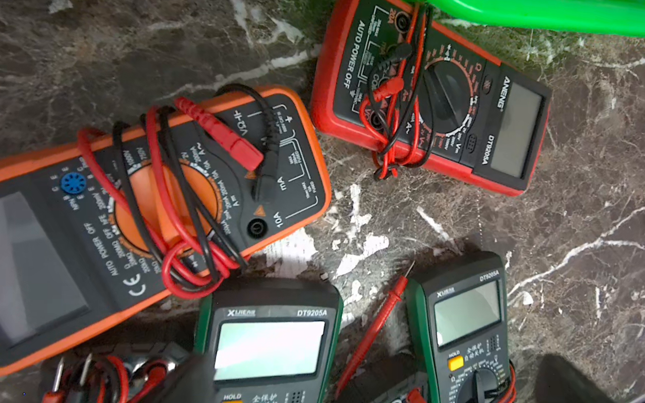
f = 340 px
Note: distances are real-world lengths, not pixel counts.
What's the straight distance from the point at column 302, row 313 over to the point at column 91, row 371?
The distance is about 0.102m.
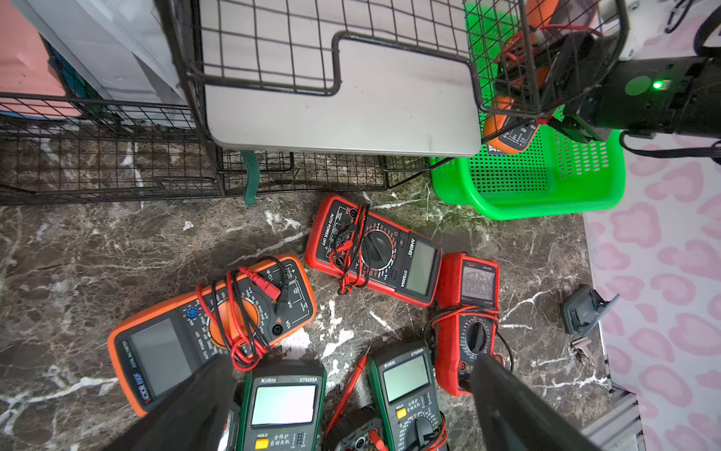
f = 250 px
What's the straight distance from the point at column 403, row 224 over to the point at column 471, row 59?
The distance is about 0.206m.
